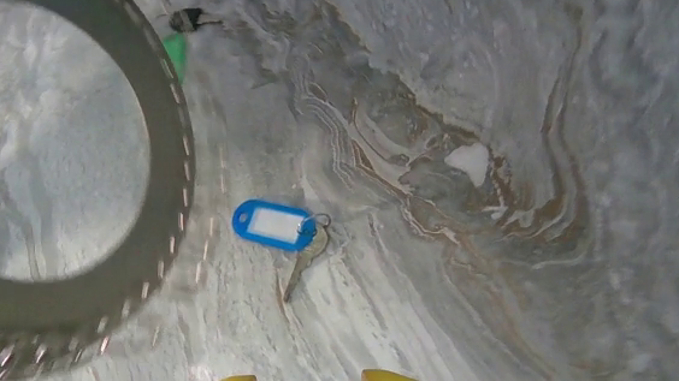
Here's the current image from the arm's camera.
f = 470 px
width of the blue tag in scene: 0.022 m
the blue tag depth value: 0.243 m
